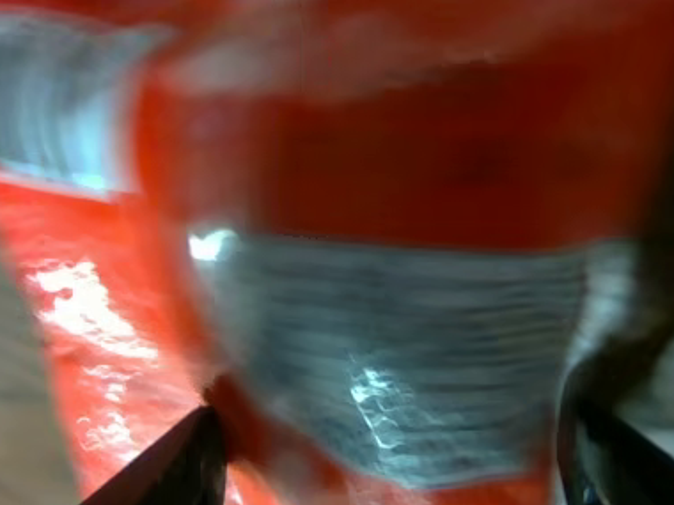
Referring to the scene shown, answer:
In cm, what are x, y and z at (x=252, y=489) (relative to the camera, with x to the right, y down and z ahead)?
(-1.5, 4.3, 10.6)

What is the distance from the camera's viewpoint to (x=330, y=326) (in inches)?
3.36

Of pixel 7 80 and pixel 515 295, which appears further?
pixel 7 80

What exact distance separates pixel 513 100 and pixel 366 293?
0.03 m

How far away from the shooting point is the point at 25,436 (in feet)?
0.65

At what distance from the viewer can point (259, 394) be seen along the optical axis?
3.77 inches

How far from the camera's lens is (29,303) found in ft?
0.51

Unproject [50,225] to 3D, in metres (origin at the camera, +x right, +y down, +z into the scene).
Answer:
(-0.052, -0.005, 0.109)

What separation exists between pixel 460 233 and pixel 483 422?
0.03 meters

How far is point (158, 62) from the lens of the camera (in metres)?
0.08

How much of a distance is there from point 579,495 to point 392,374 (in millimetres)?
34

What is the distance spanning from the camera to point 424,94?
0.07m

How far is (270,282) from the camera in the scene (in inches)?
3.41

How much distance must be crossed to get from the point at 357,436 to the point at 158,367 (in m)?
0.04

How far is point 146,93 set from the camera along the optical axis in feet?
0.28

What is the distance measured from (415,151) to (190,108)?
0.03 m

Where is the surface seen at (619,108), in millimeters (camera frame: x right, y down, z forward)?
(33, -17, 65)

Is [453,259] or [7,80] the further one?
[7,80]

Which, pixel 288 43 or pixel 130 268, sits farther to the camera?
pixel 130 268

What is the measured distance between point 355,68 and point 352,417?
5.2 centimetres

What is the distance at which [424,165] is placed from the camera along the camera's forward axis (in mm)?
72
